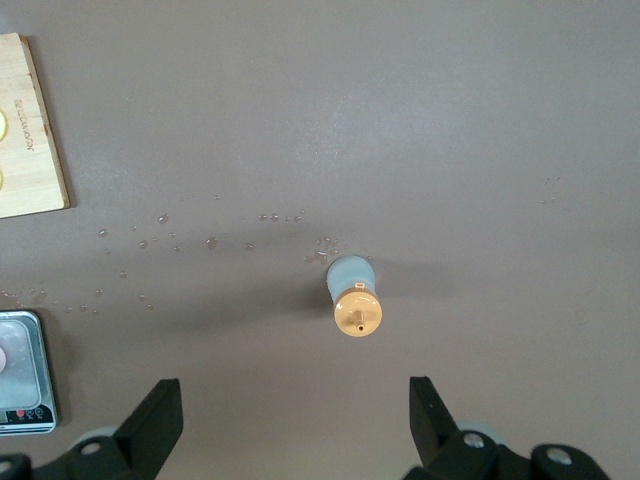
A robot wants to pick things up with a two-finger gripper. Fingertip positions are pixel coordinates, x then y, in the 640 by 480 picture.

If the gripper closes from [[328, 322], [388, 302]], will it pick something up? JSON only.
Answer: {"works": true}

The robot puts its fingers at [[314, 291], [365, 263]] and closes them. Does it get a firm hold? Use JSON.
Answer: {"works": false, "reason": "misses"}

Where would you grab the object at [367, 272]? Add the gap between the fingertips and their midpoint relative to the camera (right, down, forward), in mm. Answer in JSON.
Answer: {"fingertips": [[325, 313], [387, 300]], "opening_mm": 73, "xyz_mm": [39, 76, 447]}

